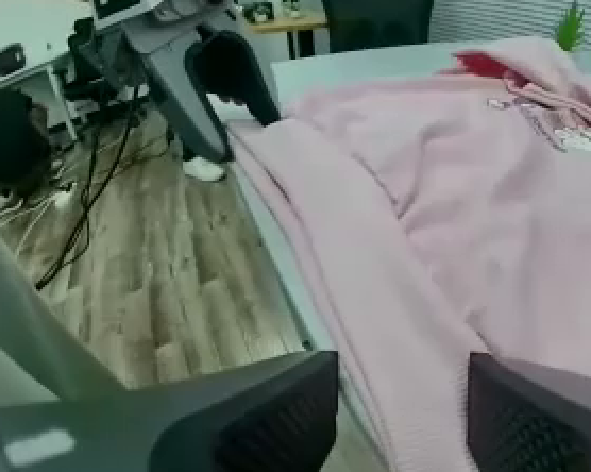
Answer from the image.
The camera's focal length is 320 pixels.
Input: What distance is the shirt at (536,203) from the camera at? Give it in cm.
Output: 14.9
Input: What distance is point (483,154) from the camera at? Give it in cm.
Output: 19.3
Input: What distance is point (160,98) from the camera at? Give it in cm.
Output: 22.6
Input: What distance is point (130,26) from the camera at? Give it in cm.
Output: 19.4
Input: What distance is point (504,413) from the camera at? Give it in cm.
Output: 6.3
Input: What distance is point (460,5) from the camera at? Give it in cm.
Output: 102.5
